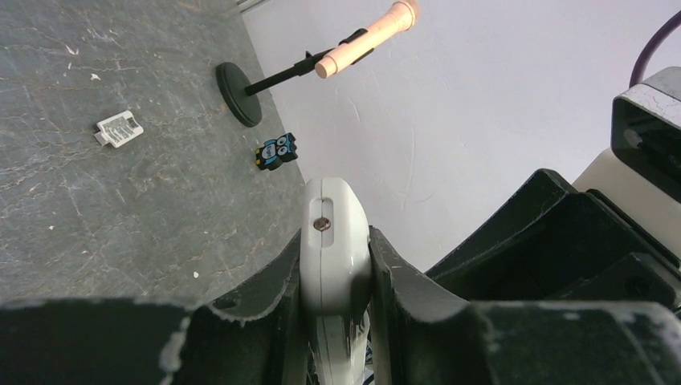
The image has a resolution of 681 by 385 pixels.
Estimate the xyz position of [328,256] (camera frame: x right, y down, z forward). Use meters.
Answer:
(-0.005, 0.018, 0.099)

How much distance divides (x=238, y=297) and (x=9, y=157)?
0.779ft

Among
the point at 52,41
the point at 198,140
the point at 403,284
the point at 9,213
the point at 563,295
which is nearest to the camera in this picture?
the point at 403,284

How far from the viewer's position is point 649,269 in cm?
12.9

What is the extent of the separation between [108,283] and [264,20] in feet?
2.600

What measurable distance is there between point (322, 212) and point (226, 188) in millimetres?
378

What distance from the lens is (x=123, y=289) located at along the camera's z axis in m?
0.258

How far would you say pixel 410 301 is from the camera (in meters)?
0.076

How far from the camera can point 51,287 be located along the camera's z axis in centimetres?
21.2

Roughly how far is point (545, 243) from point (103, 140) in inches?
12.95

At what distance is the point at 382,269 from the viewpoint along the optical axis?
9.9cm

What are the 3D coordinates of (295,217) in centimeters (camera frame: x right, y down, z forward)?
(-9.6, 4.8, 66.4)

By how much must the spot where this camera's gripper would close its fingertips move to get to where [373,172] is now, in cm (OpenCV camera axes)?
(6.9, -6.9, 68.3)

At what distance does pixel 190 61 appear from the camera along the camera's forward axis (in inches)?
19.27

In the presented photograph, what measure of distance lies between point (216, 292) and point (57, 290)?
0.517ft

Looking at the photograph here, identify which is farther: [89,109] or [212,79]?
[212,79]

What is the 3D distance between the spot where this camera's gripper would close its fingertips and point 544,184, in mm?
104

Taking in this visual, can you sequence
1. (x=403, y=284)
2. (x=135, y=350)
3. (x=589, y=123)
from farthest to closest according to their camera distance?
(x=589, y=123), (x=403, y=284), (x=135, y=350)

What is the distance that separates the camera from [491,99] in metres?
0.775

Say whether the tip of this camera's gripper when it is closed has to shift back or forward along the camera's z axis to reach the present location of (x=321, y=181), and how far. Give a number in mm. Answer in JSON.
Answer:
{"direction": "back", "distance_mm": 34}

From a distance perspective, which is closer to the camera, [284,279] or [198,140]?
[284,279]

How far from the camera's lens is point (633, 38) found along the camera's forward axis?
2.344 feet

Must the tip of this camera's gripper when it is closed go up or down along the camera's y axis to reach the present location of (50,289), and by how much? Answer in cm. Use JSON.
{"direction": "down", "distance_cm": 4.1}

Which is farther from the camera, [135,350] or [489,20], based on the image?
[489,20]

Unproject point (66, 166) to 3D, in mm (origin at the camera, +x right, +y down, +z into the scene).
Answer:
(-205, -19, 250)

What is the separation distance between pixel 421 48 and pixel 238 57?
40.8 centimetres

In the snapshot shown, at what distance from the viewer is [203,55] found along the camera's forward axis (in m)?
0.537
